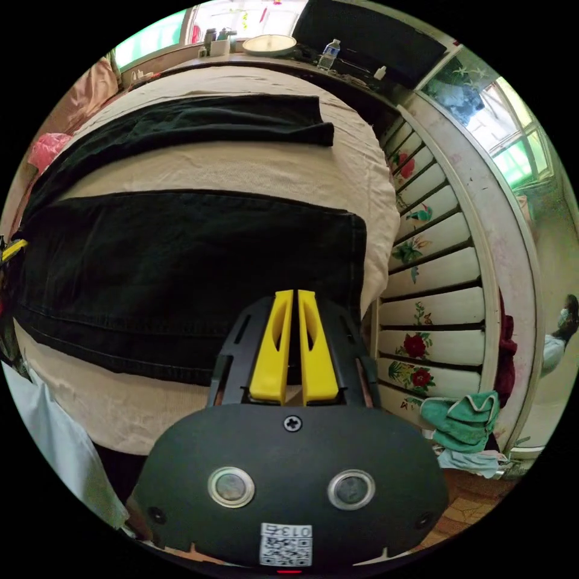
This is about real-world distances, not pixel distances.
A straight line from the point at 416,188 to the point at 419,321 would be 58.8 cm long.
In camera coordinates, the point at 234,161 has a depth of 19.6 cm.
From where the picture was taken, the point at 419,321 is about 53.4 cm away.
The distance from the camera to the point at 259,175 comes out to 20.2 cm.
